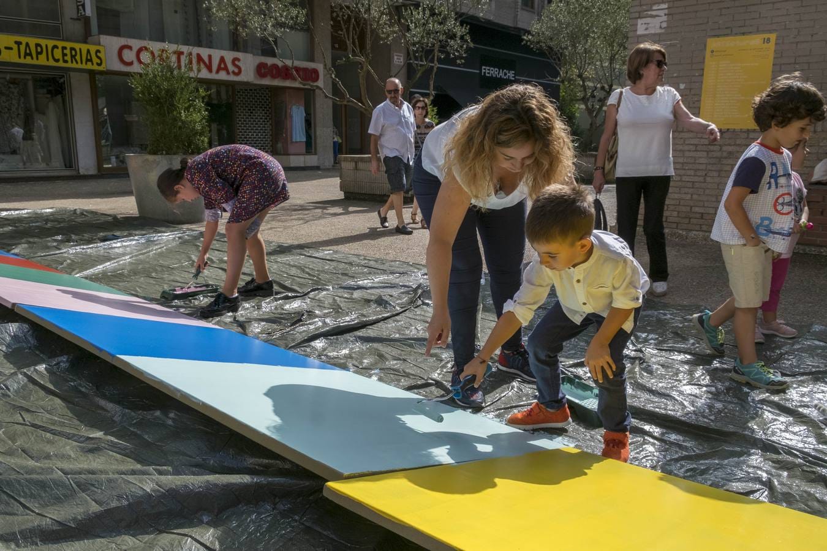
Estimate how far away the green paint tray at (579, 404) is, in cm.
287.1
